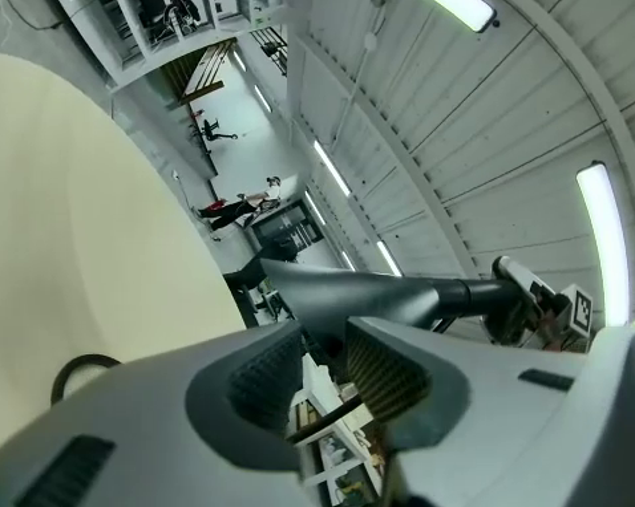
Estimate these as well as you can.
The depth of the spot at pixel column 182, row 144 is 11.2 feet.
Measured from the camera, the farther of the spot at pixel column 355, row 137 and the spot at pixel column 222, row 161 is the spot at pixel column 222, row 161.
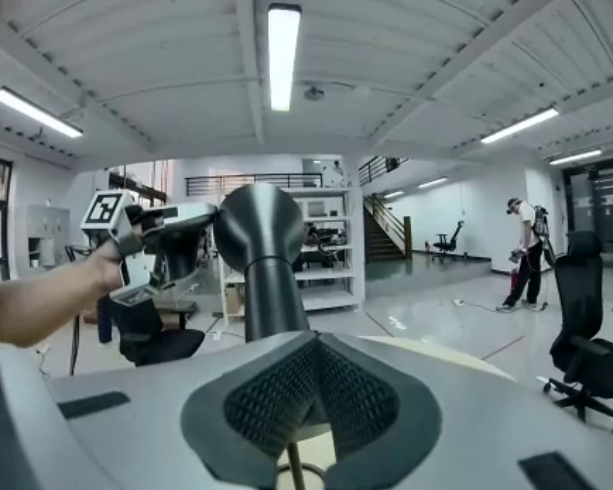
The depth of the spot at pixel column 324, row 143 is 11.7 feet.
Measured from the camera, the farther of the spot at pixel column 510, row 126 and the spot at pixel column 170, row 348 is the spot at pixel column 510, row 126.
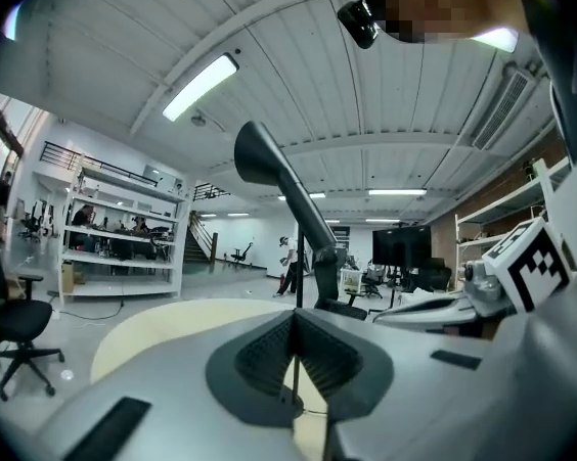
The depth of the spot at pixel column 274, row 240 is 17.4 feet.
Measured from the camera, the farther of the spot at pixel column 284, row 219 and the spot at pixel column 350, row 149 is the spot at pixel column 284, row 219.
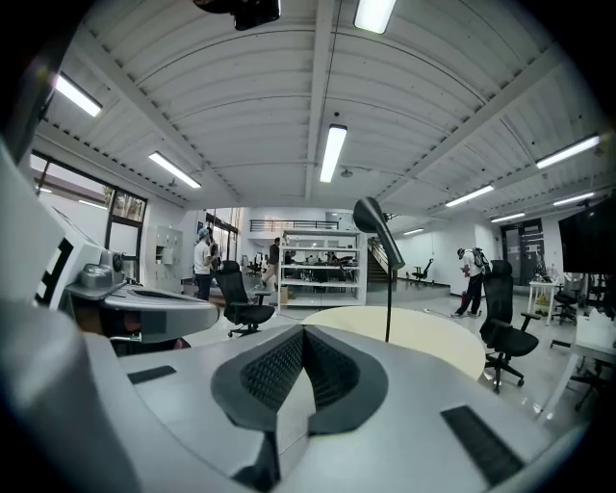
The depth of the spot at pixel column 415, row 188 is 9.5 feet.
Measured from the camera, the farther of the spot at pixel column 294, row 135 and the spot at pixel column 418, row 196 is the spot at pixel column 418, row 196.
